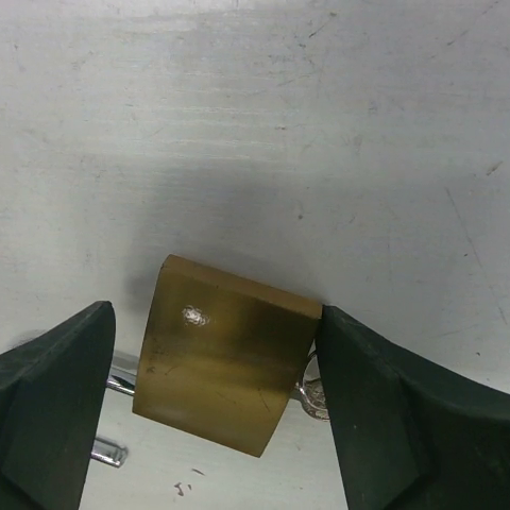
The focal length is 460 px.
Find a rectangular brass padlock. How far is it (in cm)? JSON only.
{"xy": [231, 328], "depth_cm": 14.1}
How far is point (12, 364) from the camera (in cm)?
9.1
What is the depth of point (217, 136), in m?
0.130
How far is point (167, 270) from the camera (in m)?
0.140
